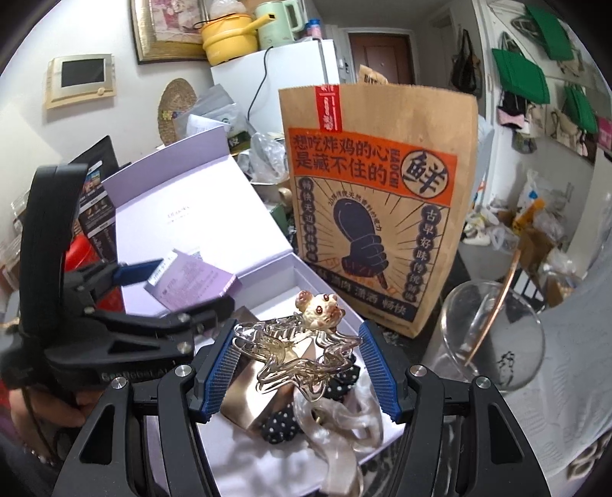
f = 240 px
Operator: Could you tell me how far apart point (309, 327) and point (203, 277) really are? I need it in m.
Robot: 0.107
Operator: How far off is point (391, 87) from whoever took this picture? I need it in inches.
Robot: 4.2
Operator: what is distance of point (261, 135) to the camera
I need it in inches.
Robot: 15.3
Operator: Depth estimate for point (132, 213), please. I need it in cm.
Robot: 29.0
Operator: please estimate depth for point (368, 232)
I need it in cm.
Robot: 19.3
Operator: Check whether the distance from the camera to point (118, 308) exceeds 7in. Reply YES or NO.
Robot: YES
